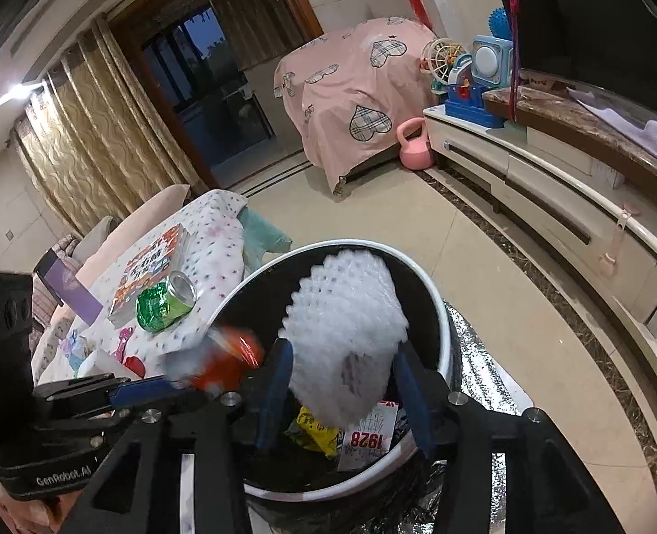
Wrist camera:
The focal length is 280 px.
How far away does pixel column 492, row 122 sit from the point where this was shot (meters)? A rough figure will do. Looks like 0.70 m.
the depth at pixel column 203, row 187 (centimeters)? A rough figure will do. Close to 211 cm.
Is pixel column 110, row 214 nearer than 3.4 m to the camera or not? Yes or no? yes
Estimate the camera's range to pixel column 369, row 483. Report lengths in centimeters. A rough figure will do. Somewhere near 10 cm.
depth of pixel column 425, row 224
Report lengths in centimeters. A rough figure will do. I'd estimate 99 cm.
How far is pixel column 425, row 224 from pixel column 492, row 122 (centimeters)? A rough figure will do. 46 cm or so.
